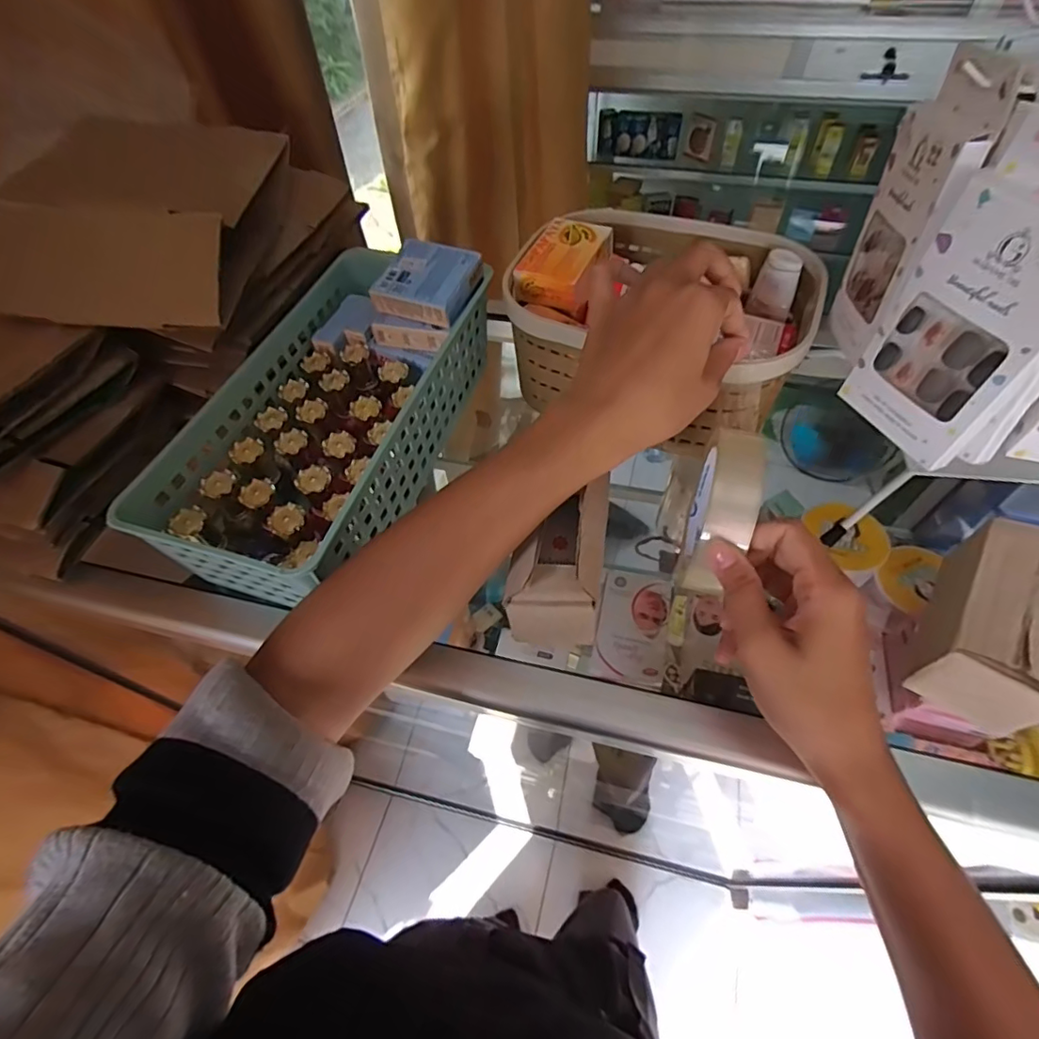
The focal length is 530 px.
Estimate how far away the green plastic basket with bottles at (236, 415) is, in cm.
37.4
